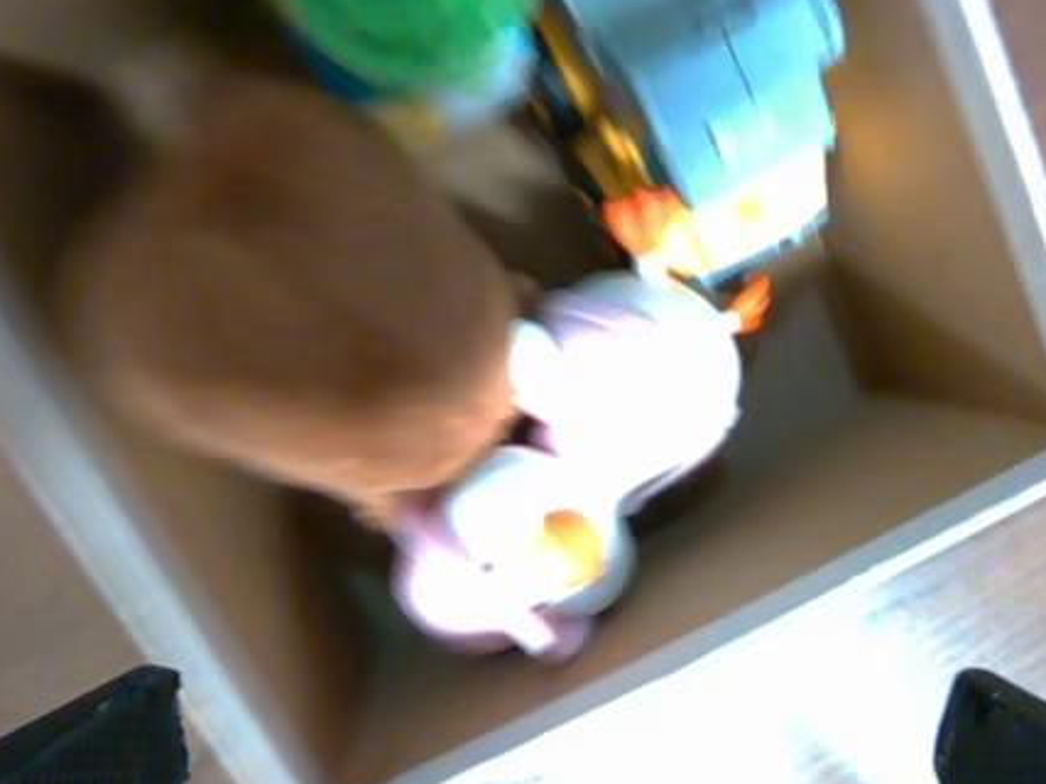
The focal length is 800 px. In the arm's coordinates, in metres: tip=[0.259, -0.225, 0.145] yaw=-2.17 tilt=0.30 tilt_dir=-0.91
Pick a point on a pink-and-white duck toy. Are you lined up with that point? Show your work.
Pink-and-white duck toy: pixel (513, 562)
Spot straight below the gripper: (508, 515)
Offset right in the picture: about 0.001 m
Offset up in the picture: about -0.010 m
Picture right, in the arm's axes = (cos(yaw), sin(yaw)) = (cos(-2.17), sin(-2.17)) = (-0.564, -0.826)
Picture up, in the arm's axes = (-sin(yaw), cos(yaw)) = (0.826, -0.564)
Move = offset right * picture right + offset up * picture up = 0.001 * (-0.564, -0.826) + (-0.010) * (0.826, -0.564) = (-0.009, 0.005) m
Target = tip + move = (0.259, -0.225) + (-0.009, 0.005) = (0.250, -0.220) m
Distance to move = sqrt((-0.009)^2 + 0.005^2) = 0.010 m
Lined up (within 0.02 m)? 0.010 < 0.02, so yes
